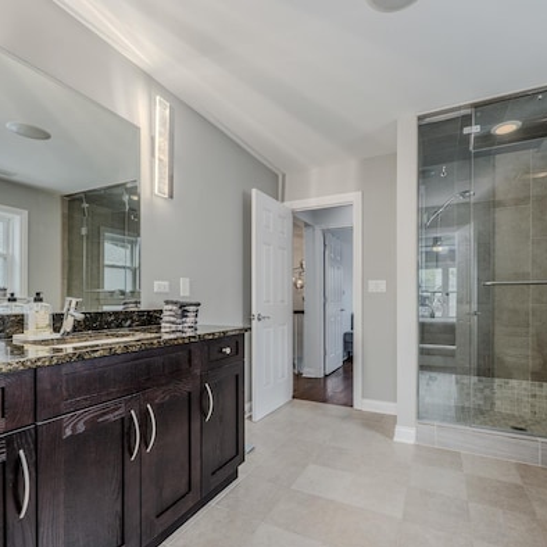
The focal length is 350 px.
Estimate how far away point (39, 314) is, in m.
1.544
